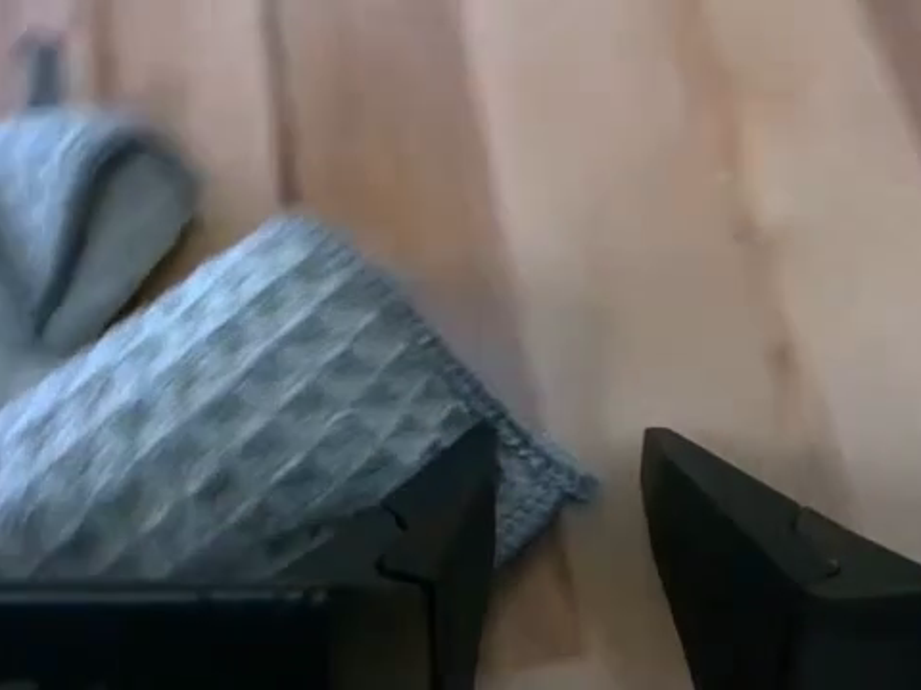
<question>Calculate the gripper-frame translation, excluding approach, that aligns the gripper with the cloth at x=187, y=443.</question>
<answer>Left by 56 mm and up by 14 mm.</answer>
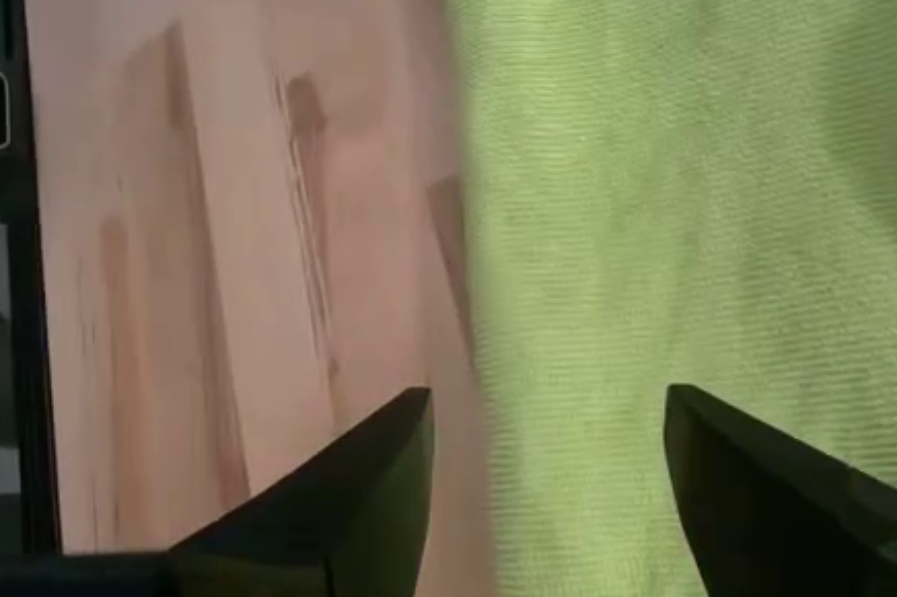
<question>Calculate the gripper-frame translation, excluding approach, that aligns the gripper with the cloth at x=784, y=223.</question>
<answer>Right by 65 mm and up by 15 mm.</answer>
